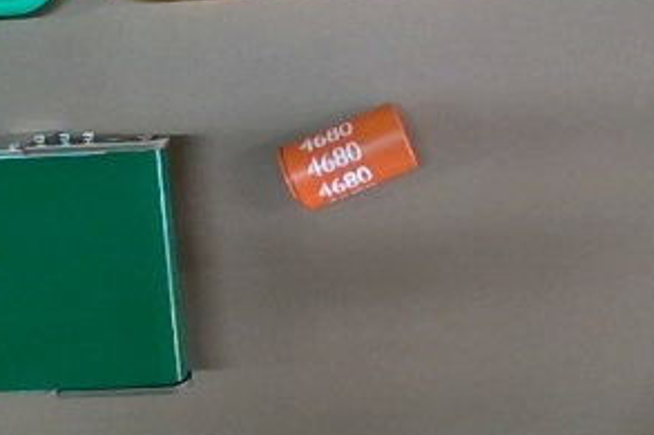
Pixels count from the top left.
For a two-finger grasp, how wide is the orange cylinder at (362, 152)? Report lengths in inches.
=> 1.8 in
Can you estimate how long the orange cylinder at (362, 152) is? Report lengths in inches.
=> 3.1 in
